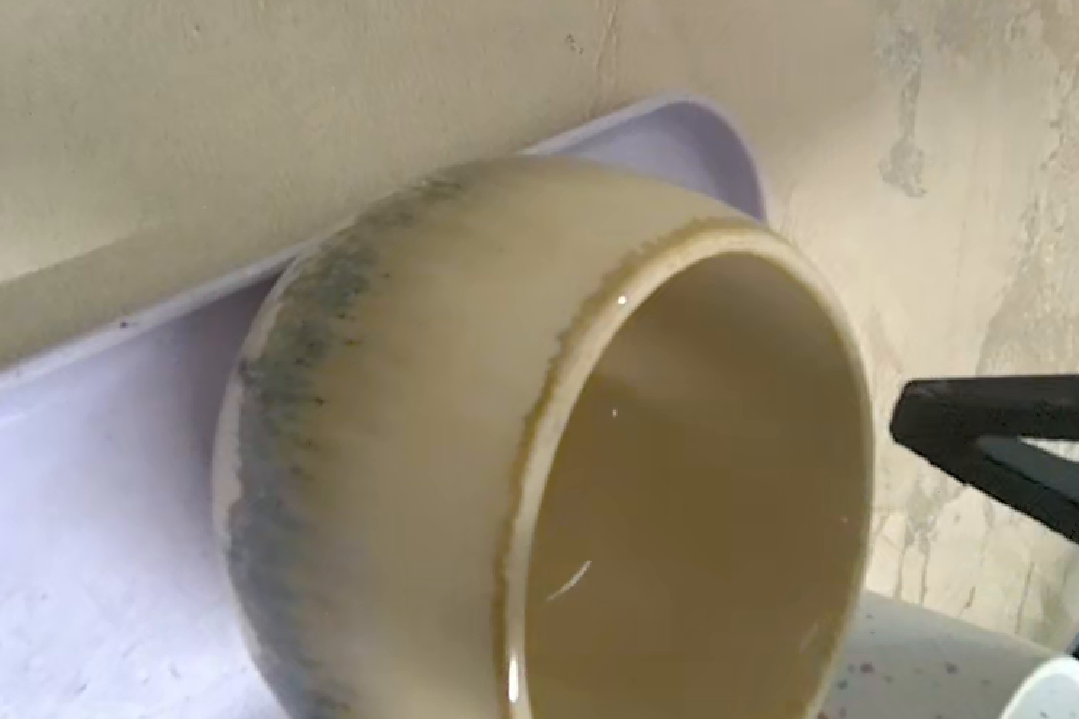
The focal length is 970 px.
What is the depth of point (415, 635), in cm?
11.6
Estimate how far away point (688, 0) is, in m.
0.267
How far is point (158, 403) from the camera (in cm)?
17.4
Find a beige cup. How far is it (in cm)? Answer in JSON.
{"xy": [548, 399], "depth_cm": 11.4}
